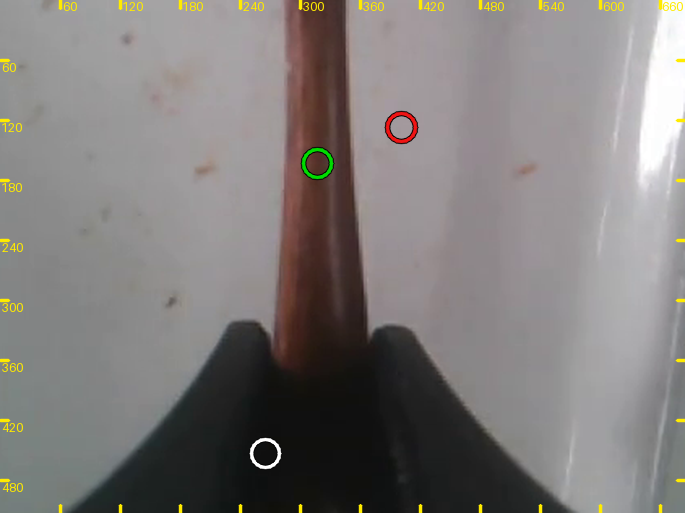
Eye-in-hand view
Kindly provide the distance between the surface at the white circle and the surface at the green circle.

3.9 cm

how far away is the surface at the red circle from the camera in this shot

16.9 cm

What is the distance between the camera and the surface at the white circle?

8.5 cm

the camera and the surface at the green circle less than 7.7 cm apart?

no

